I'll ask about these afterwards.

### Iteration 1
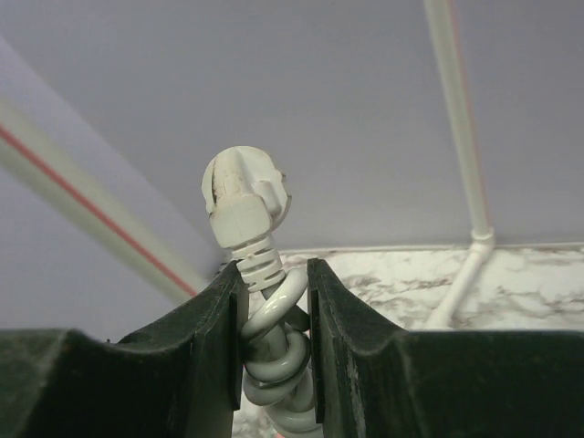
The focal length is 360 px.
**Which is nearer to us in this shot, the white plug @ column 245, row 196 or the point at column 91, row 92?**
The white plug @ column 245, row 196, it seems.

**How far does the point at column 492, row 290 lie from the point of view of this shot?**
The depth is 0.581m.


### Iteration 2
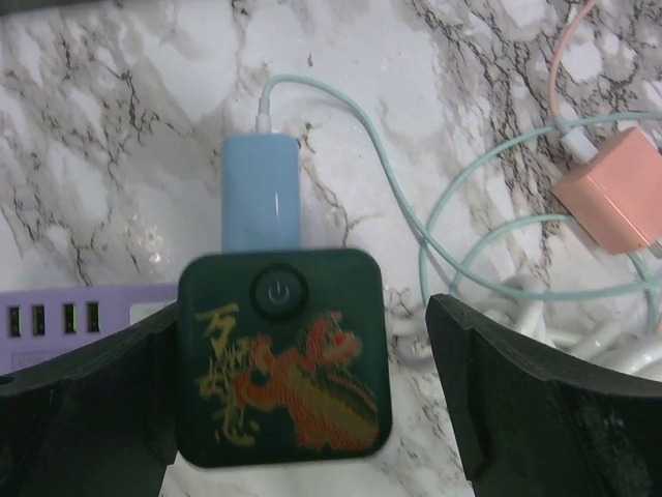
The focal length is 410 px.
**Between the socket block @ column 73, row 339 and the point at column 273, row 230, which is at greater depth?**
The socket block @ column 73, row 339.

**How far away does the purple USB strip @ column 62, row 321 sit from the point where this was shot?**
I'd say 0.163m.

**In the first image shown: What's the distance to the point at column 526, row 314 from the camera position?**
The point at column 526, row 314 sits about 0.533m away.

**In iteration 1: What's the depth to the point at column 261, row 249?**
About 0.117m from the camera.

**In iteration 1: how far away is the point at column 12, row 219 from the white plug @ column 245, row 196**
Best guess: 0.721m.

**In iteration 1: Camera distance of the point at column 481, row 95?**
It's about 0.449m away.

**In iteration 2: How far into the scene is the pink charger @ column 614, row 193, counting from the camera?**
Looks like 0.177m.

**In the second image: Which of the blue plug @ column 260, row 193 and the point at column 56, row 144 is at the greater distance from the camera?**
The point at column 56, row 144 lies farther out.

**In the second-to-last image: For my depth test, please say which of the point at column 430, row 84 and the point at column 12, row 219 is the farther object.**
The point at column 12, row 219, I'd say.

